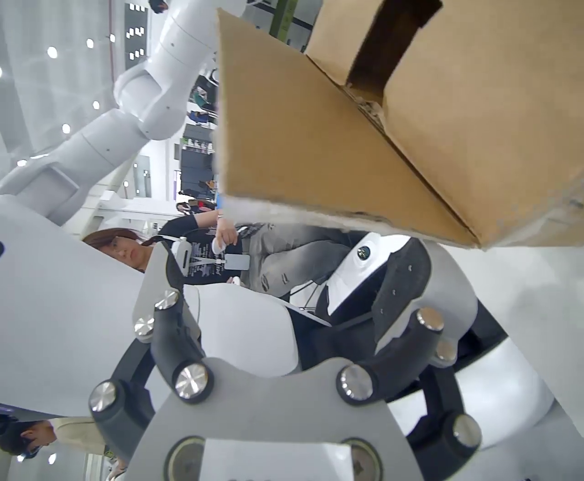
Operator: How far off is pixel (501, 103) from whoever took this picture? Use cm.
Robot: 7.6 cm
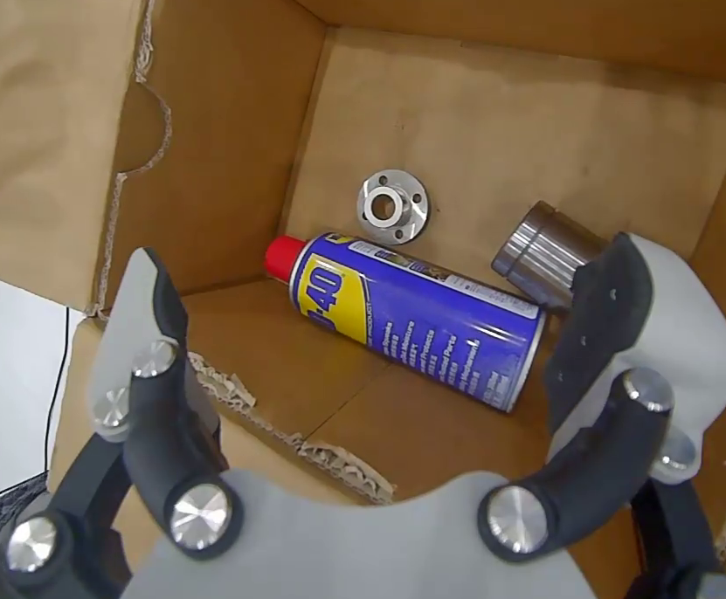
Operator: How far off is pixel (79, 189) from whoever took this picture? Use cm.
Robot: 22.6 cm
